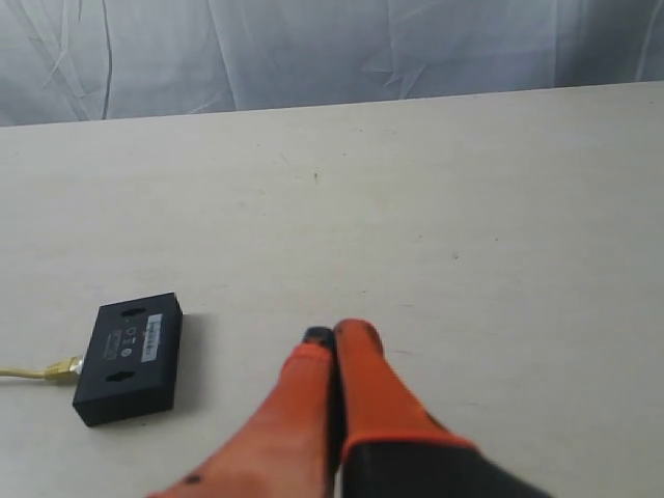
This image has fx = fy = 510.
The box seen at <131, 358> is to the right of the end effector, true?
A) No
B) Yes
A) No
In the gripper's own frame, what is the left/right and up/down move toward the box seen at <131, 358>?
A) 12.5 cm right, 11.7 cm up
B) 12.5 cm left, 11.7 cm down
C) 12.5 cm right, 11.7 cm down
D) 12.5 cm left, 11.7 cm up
B) 12.5 cm left, 11.7 cm down
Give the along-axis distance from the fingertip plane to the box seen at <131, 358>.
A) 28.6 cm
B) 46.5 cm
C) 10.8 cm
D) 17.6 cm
D) 17.6 cm
